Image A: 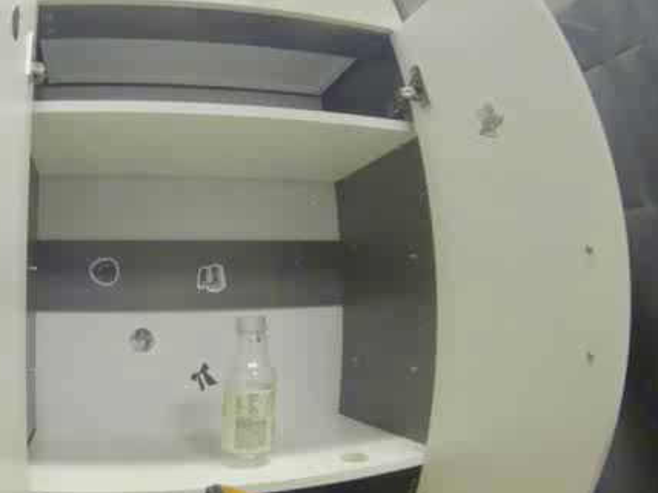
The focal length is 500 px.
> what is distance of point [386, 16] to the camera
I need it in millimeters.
496 mm from the camera.
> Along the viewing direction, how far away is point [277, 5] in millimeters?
434 mm or so.
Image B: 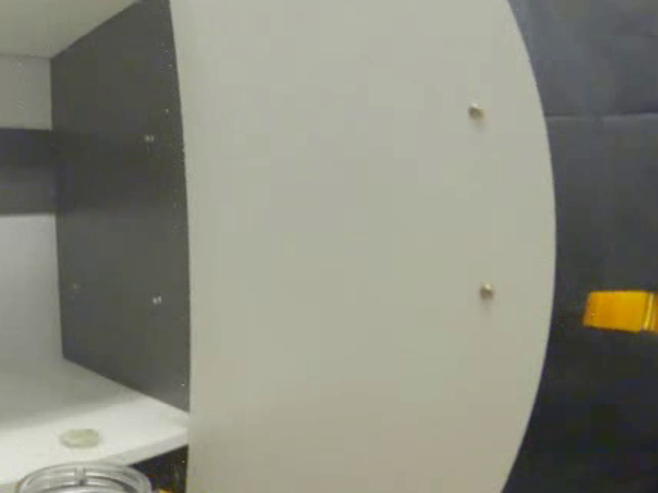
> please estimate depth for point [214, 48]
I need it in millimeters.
Roughly 375 mm from the viewpoint.
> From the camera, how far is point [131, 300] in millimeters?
Maybe 468 mm.
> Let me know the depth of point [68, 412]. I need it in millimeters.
It's about 396 mm away.
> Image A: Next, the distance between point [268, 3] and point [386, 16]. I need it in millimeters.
Around 143 mm.
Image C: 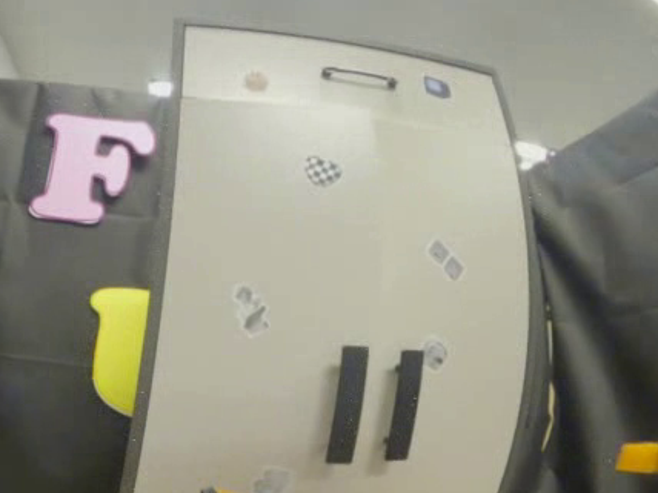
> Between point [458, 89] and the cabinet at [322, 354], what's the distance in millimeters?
Somewhere around 636 mm.
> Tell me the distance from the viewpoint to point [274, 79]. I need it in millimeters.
That's 799 mm.
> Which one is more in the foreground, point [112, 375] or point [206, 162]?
It looks like point [206, 162] is nearer.
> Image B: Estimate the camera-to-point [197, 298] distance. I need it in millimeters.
Somewhere near 408 mm.
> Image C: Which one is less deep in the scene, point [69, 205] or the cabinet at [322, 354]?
The cabinet at [322, 354].
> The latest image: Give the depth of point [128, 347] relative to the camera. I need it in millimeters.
About 1052 mm.
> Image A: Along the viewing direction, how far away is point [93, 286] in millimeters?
It's roughly 475 mm from the lens.
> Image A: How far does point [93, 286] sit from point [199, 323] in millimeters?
About 129 mm apart.
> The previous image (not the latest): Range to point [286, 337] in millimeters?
Around 356 mm.
